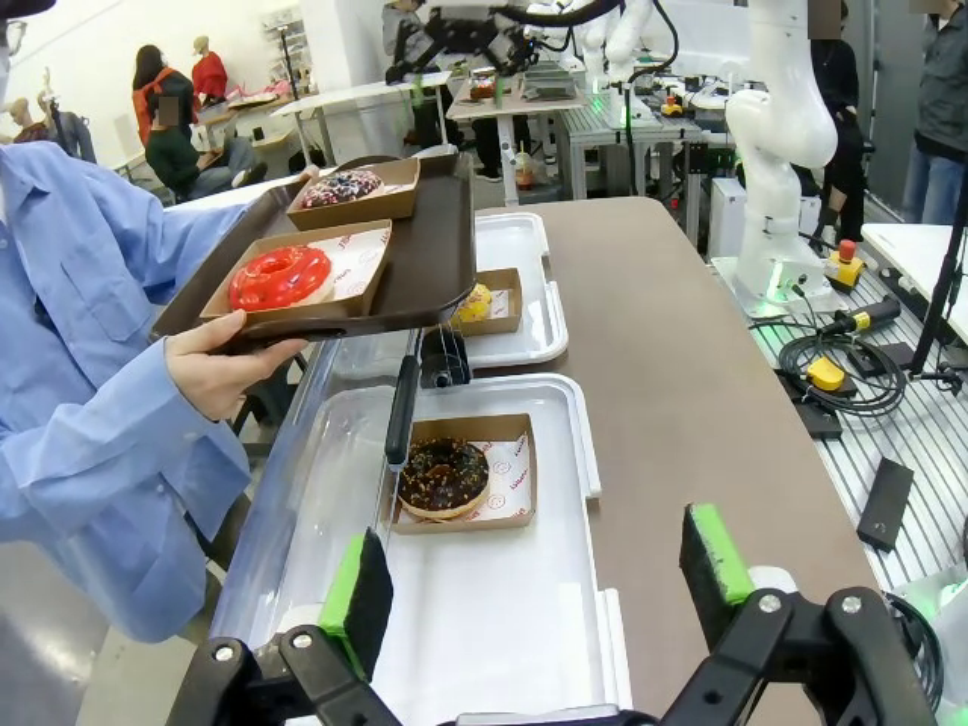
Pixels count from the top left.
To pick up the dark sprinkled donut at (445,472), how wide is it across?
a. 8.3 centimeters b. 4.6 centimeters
a
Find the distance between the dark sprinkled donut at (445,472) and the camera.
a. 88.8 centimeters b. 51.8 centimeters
b
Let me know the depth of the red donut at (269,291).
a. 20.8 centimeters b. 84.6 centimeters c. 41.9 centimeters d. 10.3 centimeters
c
